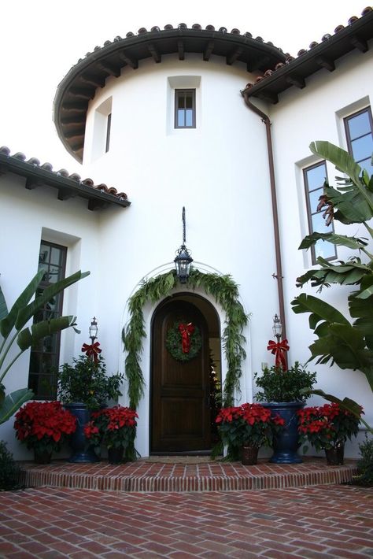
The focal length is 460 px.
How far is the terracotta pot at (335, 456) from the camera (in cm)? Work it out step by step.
Edges: (336, 446), (336, 466)
Real span ≈ 29.3 cm
Span in the image = 466 - 446 = 20 px
Distance = focal length · real span / span in the image = 460 · 29.3 / 20 = 673.9 cm
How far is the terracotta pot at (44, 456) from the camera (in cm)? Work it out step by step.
Edges: (33, 456), (52, 456)
Real span ≈ 27.3 cm
Span in the image = 52 - 33 = 19 px
Distance = focal length · real span / span in the image = 460 · 27.3 / 19 = 660.9 cm
